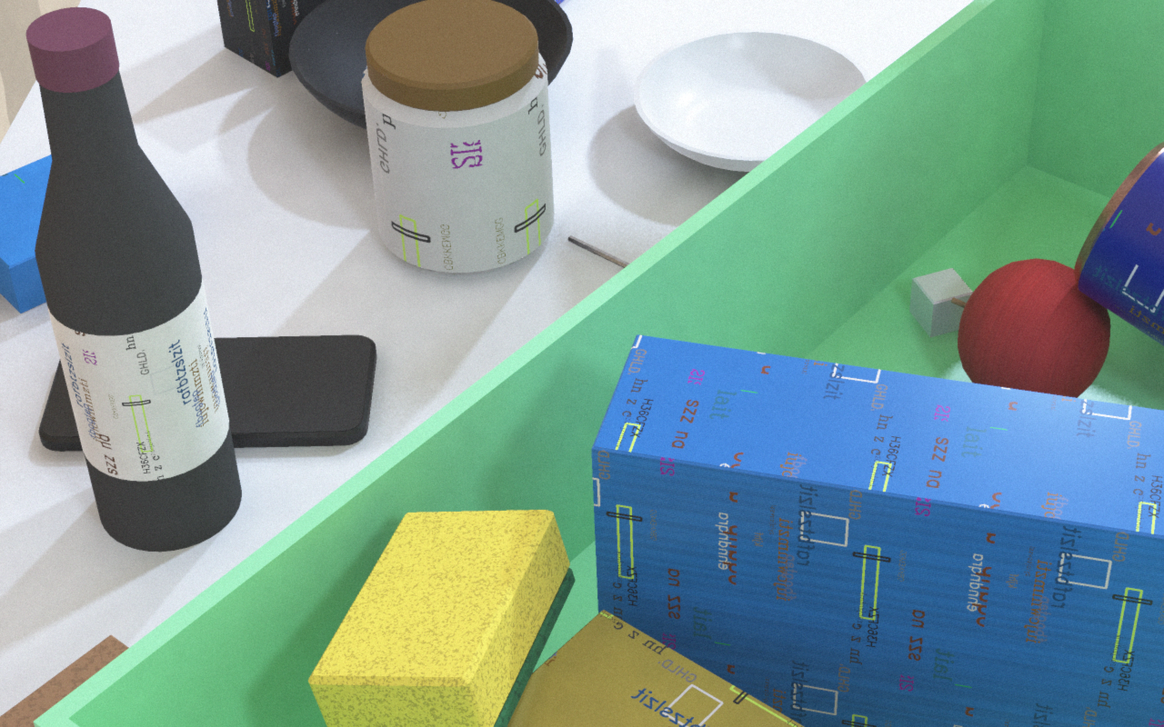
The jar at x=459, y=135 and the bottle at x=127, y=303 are 21 cm apart.
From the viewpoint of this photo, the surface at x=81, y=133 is 77 cm away.
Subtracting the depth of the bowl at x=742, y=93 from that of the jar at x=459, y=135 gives -16 cm.
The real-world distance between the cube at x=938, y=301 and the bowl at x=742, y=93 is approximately 22 cm.
